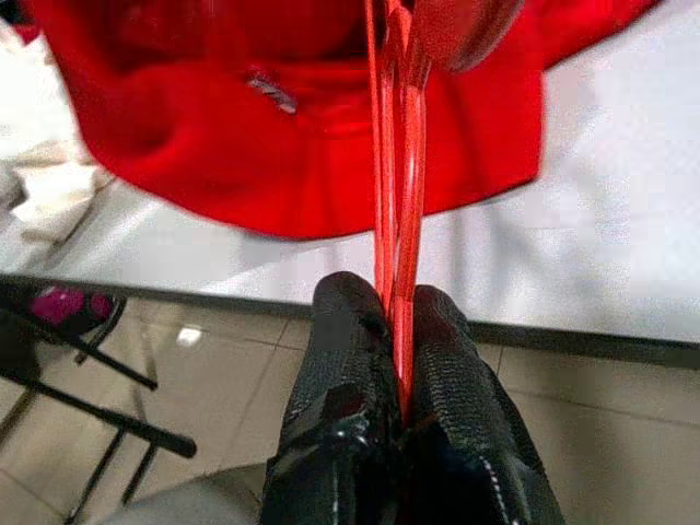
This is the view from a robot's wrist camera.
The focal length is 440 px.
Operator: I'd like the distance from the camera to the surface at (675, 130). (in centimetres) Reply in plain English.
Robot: Looks like 17.2cm.
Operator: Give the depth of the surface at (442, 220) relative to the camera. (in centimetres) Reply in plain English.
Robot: The camera is 19.6cm from the surface at (442, 220).
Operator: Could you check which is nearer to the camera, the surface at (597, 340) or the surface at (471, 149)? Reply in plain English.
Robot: The surface at (597, 340) is the nearer one.
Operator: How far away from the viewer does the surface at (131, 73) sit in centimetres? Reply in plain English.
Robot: I'd estimate 19.8cm.
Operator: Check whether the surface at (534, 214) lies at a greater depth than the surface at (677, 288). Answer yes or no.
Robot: Yes
